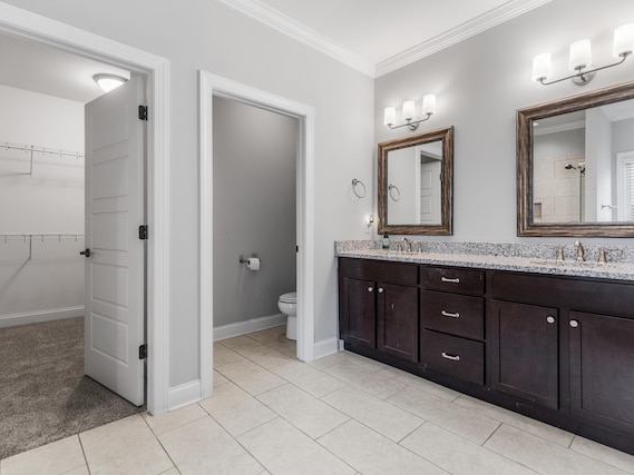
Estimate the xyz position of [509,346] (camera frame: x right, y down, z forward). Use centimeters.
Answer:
(114, 65, 201)

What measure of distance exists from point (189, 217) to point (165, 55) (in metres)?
0.98

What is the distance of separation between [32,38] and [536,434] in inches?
129

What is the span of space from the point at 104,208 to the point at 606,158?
10.6ft

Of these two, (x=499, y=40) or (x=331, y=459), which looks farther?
(x=499, y=40)

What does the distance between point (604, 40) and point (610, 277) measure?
1.53 m

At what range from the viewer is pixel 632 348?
5.29 feet

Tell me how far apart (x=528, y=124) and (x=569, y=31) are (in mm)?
598

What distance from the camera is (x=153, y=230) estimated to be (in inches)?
78.5

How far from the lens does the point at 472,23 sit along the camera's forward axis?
8.68 feet

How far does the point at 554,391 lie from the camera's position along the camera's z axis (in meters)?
1.84

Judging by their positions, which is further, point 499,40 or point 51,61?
point 51,61

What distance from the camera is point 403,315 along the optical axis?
256 centimetres

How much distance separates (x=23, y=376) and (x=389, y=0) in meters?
3.78

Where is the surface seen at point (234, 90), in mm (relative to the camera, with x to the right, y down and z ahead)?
(-568, -1011, 2335)

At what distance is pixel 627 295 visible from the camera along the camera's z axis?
162 centimetres

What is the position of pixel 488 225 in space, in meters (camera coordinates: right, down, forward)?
(1.33, -0.09, 2.64)

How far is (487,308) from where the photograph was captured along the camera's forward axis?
83.0 inches

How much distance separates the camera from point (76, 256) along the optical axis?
167 inches

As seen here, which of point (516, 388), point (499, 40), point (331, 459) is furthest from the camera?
point (499, 40)

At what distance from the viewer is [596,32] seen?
2.14 metres

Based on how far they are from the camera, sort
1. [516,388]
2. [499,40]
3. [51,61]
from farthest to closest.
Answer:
[51,61]
[499,40]
[516,388]

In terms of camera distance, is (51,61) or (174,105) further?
(51,61)
